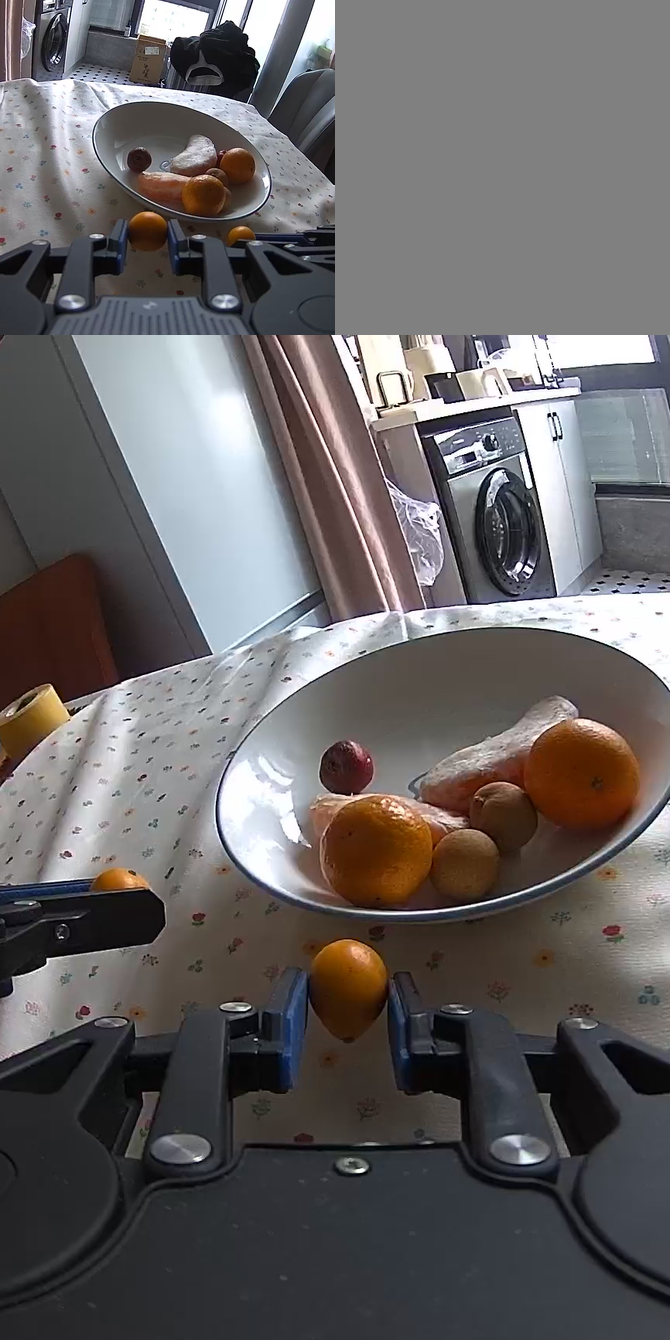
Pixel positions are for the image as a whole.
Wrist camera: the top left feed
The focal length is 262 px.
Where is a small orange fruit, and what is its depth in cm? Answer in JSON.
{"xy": [148, 231], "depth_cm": 13.4}
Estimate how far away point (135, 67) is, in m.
2.414
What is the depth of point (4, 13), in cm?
84.4
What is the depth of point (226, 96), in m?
1.220
